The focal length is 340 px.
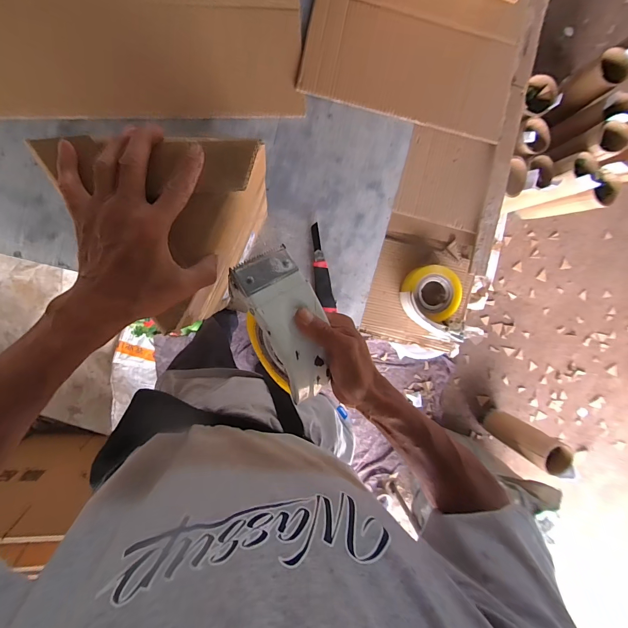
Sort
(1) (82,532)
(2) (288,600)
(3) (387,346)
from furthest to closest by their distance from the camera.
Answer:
(3) (387,346), (1) (82,532), (2) (288,600)

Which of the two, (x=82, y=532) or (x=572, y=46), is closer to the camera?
(x=82, y=532)

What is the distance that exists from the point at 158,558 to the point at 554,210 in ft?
6.255

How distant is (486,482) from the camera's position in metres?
0.366

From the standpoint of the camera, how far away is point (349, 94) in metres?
0.714

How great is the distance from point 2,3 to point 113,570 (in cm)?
102.0

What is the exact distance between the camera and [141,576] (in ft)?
0.689

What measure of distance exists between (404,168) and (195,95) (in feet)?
1.639

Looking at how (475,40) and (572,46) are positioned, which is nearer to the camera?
(475,40)

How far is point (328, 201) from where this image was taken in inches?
28.40

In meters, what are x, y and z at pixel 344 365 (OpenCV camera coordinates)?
(0.030, 0.050, 0.325)

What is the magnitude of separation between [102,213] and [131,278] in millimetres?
63

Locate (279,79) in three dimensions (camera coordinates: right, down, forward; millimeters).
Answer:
(-75, -514, 737)

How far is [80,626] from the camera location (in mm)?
191

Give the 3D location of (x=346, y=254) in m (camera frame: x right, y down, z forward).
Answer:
(0.072, -0.130, 0.736)

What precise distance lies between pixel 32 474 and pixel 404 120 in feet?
5.165

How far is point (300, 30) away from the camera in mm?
698

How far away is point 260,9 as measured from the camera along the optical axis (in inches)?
26.30

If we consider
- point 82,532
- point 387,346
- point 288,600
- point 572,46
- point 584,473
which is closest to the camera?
point 288,600

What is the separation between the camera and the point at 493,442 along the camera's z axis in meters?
1.690

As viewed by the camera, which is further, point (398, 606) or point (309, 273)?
point (309, 273)

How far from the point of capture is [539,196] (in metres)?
1.429

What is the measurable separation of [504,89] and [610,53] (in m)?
1.079
